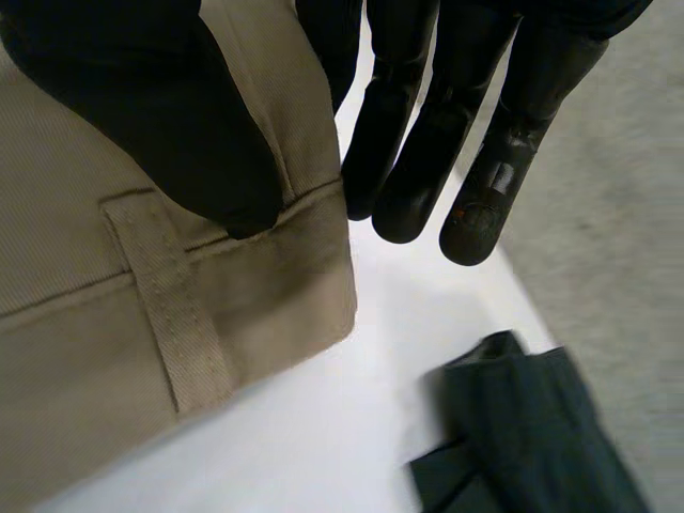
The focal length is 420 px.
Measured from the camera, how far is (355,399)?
0.240 meters

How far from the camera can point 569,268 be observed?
559 mm

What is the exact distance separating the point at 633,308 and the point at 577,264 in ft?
0.274

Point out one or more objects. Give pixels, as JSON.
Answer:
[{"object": "tan cloth", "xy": [86, 352]}]

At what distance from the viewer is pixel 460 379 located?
10.17 inches

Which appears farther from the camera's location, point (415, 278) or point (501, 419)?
point (415, 278)

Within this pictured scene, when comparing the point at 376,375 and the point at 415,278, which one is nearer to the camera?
the point at 376,375

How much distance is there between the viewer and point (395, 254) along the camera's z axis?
35.1 cm

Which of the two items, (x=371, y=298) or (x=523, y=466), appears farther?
(x=371, y=298)

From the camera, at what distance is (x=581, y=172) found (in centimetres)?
52.6

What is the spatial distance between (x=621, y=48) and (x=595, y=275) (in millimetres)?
271

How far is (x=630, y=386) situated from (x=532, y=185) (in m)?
0.296

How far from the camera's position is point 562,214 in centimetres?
54.8

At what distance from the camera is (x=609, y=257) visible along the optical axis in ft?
1.742

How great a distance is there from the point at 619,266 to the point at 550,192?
12.5 centimetres

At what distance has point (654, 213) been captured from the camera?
1.627 feet

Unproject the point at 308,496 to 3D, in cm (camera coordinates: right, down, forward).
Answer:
(-1.4, 11.1, 19.0)

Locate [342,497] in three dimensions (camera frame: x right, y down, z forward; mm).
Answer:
(2, 119, 204)
